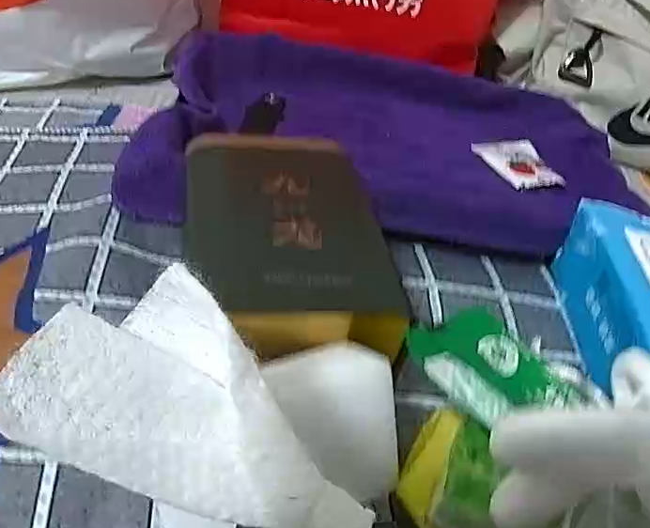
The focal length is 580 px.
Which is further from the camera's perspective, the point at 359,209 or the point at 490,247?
the point at 490,247

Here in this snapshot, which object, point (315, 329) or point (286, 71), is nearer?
point (315, 329)

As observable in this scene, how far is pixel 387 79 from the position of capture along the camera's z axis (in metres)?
0.474

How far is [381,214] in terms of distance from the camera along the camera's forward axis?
0.315 metres

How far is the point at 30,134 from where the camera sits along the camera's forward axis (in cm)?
35.4

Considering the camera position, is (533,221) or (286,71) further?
(286,71)

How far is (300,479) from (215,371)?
2.6cm

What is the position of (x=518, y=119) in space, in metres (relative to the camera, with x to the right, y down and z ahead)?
(0.171, -0.136, 0.491)

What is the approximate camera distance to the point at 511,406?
187 mm

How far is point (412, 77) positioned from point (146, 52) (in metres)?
0.218

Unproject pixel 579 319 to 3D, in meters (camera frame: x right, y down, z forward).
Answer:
(0.143, 0.026, 0.303)

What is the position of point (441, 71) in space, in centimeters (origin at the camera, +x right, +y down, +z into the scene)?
(9.9, -17.0, 47.8)

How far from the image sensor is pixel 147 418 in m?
0.099

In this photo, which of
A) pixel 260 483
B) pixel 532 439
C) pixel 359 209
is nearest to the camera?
pixel 260 483

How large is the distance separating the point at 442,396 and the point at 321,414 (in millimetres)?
99

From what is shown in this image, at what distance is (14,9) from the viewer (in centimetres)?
33.8

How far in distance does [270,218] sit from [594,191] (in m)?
0.313

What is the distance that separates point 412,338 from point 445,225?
13.7 centimetres

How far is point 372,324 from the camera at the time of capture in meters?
0.197

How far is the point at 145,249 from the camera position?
0.284 metres

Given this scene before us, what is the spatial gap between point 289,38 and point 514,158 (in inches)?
8.29

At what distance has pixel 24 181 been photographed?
315 millimetres

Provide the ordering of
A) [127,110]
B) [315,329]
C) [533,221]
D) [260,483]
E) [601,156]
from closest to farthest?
[260,483] → [315,329] → [533,221] → [127,110] → [601,156]
